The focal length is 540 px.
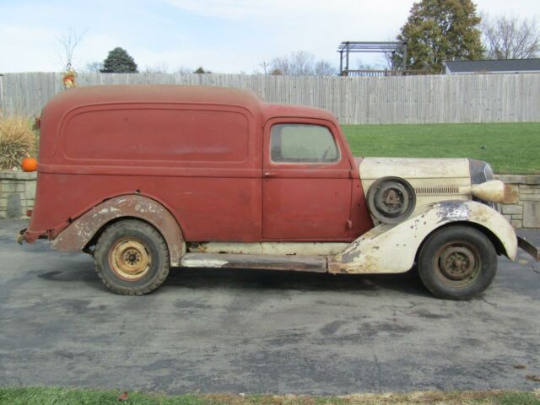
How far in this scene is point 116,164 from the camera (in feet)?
17.9

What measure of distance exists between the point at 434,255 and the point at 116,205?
3229 millimetres

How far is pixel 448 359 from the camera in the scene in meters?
4.02

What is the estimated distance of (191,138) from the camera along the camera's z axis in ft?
17.9

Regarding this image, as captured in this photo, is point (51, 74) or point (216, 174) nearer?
point (216, 174)

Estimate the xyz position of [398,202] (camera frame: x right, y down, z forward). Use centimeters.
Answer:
(129, 0, 537)

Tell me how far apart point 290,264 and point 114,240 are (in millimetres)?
1816

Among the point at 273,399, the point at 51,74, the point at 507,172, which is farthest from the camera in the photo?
the point at 51,74

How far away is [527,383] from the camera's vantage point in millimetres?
3631

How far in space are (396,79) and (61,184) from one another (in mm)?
20833

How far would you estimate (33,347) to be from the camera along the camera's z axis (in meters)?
4.25

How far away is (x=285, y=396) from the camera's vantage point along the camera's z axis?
11.3 feet

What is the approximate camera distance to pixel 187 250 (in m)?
5.69

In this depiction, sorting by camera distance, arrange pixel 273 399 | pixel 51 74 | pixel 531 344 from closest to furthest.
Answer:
pixel 273 399 → pixel 531 344 → pixel 51 74

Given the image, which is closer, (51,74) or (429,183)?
(429,183)

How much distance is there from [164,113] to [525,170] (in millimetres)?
7063

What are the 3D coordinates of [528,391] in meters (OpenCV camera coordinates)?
(1.68, 1.23, 3.49)

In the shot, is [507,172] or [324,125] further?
[507,172]

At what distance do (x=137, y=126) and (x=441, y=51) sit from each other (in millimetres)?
43774

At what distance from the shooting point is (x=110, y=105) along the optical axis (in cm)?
549

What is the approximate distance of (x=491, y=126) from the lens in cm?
1955

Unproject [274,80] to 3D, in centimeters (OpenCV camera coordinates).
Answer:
(21, -543, 2386)

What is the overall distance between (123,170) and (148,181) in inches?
10.9
